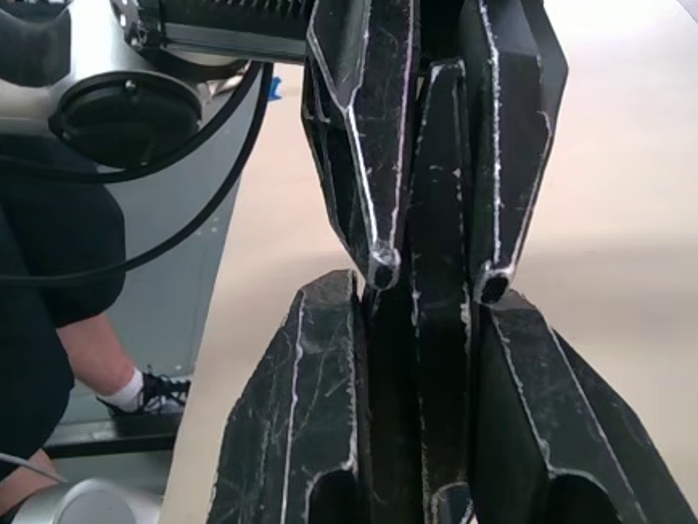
depth check: the point at x=610, y=460 vs the point at x=23, y=410, which is farther
A. the point at x=23, y=410 B. the point at x=610, y=460
A. the point at x=23, y=410

Compute the depth of the point at x=388, y=301 in camera coordinates.
A. 0.08 metres B. 0.13 metres C. 0.05 metres D. 0.22 metres
A. 0.08 metres

The point at x=406, y=227 — depth?
A. 0.12 metres B. 0.18 metres C. 0.05 metres D. 0.08 metres
D. 0.08 metres

